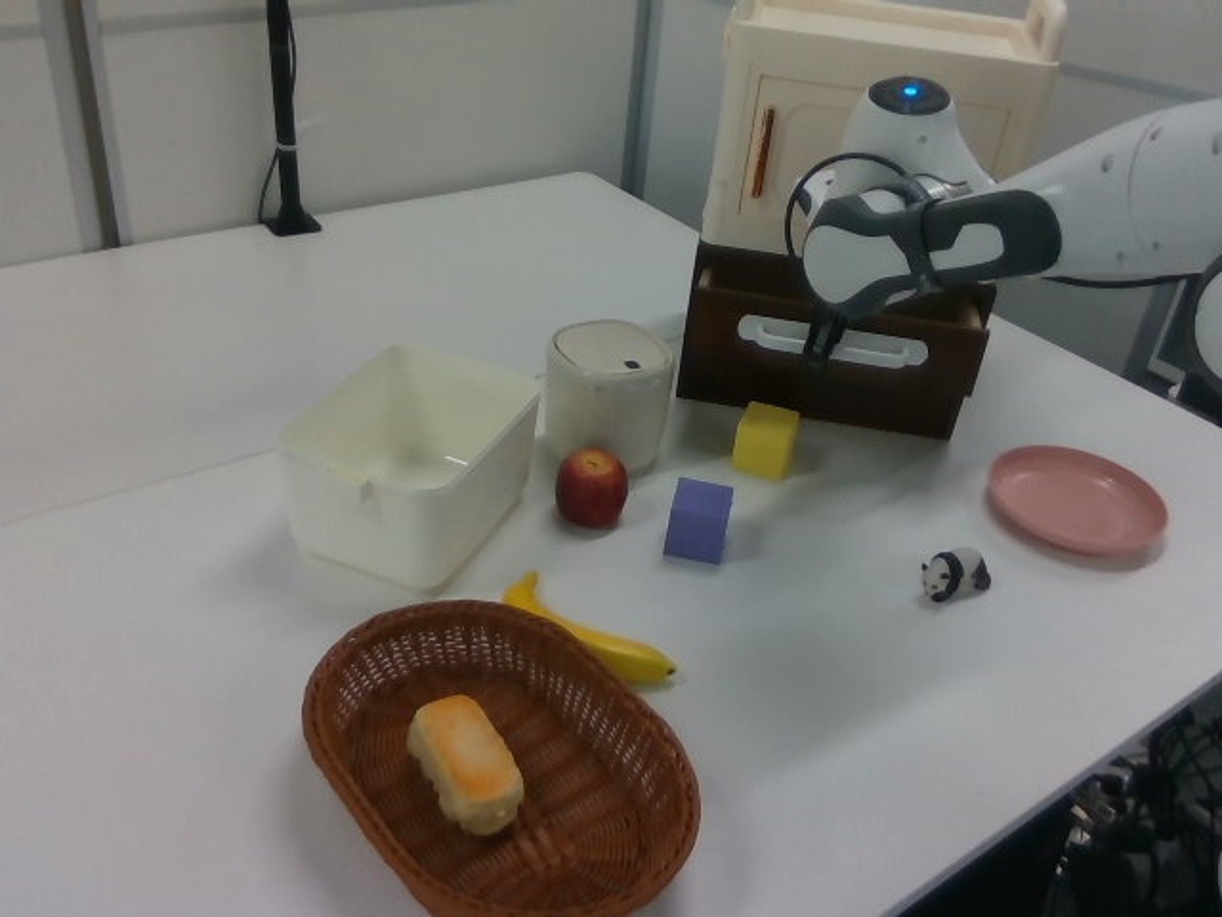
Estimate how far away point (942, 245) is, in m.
0.85
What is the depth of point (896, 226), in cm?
88.6
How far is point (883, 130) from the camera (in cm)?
97.6
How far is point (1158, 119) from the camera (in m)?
0.75
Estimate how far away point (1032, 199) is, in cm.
78.9
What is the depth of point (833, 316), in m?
1.16
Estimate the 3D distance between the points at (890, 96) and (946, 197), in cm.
10.0
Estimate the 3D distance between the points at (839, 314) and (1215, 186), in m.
0.48
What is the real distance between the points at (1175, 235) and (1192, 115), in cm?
7.4
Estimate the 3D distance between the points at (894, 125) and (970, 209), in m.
0.18
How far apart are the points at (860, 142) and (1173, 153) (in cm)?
32.3
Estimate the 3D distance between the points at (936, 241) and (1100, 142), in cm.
12.9
